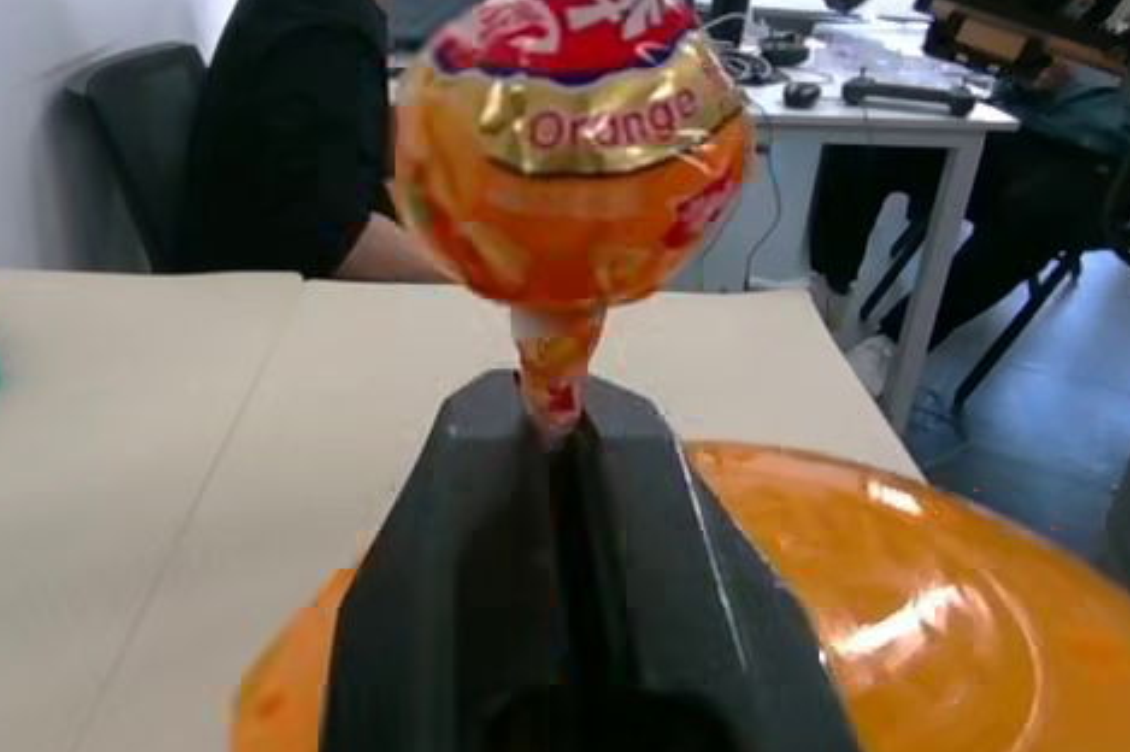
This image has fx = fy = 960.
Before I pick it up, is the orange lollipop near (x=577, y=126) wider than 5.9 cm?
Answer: no
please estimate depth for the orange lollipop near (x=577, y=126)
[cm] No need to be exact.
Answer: approx. 7 cm
